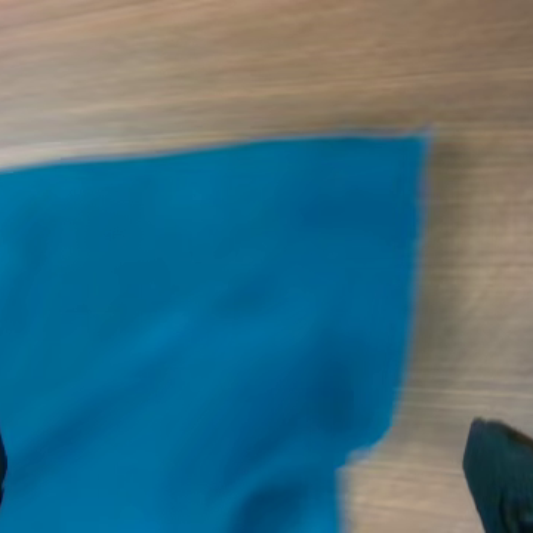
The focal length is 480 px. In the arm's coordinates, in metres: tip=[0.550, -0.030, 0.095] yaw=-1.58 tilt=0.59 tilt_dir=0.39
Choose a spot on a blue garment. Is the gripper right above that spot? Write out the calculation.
Blue garment: pixel (150, 304)
Spot straight below the gripper: (308, 382)
Offset right in the image ~ -0.068 m
Offset up in the image ~ 0.031 m
Image right, in the arm's axes = (cos(yaw), sin(yaw)) = (cos(-1.58), sin(-1.58)) = (-0.009, -1.000)
Image up, in the arm's axes = (-sin(yaw), cos(yaw)) = (1.000, -0.009)
Move = offset right * image right + offset up * image up = -0.068 * (-0.009, -1.000) + 0.031 * (1.000, -0.009) = (0.032, 0.068) m
Goal = tip + move = (0.550, -0.030) + (0.032, 0.068) = (0.582, 0.038) m
Distance to move = sqrt(0.032**2 + 0.068**2) = 0.075 m
Lined up (within 0.02 m)? 0.075 >= 0.02, so no
